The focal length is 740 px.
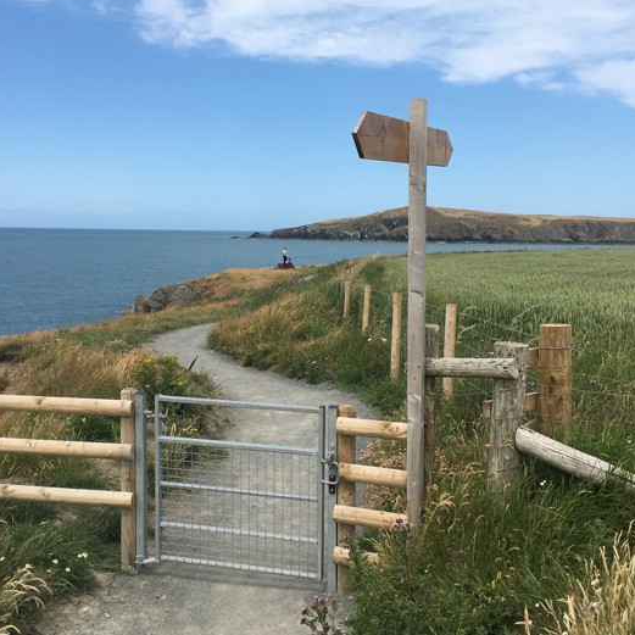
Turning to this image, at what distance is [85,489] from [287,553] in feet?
6.23

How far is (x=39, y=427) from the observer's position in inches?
313

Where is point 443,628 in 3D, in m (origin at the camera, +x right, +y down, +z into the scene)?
(0.68, 1.69, 4.03)

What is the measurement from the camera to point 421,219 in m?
5.03

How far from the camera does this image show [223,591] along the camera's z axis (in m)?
5.78

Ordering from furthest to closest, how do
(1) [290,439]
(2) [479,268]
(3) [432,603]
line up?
(2) [479,268] > (1) [290,439] > (3) [432,603]

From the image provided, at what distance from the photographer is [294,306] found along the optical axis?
1864 cm

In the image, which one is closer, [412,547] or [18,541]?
[412,547]

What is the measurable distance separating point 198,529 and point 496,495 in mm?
2716

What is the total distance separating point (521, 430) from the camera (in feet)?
17.4

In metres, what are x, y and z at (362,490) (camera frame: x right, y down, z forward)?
(0.47, 1.82, 7.76)

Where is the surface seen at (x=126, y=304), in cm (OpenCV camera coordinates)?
(-1591, -112, 6142)

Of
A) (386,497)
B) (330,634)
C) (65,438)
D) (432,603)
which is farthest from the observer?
(65,438)

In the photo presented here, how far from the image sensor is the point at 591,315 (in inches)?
425

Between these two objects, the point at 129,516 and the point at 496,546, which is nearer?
the point at 496,546

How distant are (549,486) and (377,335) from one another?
909 centimetres

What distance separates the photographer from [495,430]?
17.3ft

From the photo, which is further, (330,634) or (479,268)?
(479,268)

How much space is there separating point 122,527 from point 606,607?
12.6ft

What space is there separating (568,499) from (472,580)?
95cm

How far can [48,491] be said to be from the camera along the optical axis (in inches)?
240

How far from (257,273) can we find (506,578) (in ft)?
144

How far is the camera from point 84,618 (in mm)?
5348
